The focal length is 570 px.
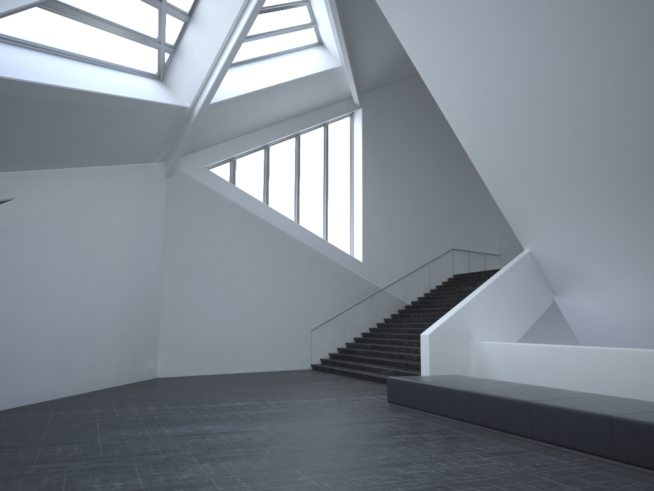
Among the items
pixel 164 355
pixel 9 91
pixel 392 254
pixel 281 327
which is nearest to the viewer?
pixel 9 91

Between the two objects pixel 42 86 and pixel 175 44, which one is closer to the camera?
pixel 42 86

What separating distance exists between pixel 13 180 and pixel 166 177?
608 centimetres

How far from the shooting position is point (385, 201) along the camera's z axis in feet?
71.2

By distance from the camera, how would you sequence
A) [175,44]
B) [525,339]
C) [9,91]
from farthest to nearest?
[525,339] > [175,44] > [9,91]

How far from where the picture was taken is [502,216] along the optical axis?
26.0 m

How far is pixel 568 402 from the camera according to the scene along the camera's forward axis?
22.2 ft

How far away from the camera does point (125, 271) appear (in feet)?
45.1

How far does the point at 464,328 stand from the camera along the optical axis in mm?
13769

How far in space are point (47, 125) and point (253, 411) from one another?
6175mm

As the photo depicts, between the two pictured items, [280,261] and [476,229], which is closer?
[280,261]

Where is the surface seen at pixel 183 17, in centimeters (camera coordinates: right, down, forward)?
(-332, -527, 1310)

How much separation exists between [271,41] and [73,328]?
32.5ft

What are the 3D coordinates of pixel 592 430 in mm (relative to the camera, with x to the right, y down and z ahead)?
(2792, 1946, 5960)

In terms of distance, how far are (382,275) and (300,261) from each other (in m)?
3.85

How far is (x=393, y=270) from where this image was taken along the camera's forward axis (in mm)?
21582

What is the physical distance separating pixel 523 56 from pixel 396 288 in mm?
12166

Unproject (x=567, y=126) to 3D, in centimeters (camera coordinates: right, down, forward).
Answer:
(482, -238, 1136)

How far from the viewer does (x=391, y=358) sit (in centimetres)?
1611

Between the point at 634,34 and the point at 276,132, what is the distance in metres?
12.0

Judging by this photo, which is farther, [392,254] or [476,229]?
[476,229]

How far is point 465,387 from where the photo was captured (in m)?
8.27

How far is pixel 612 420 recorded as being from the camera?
574 cm
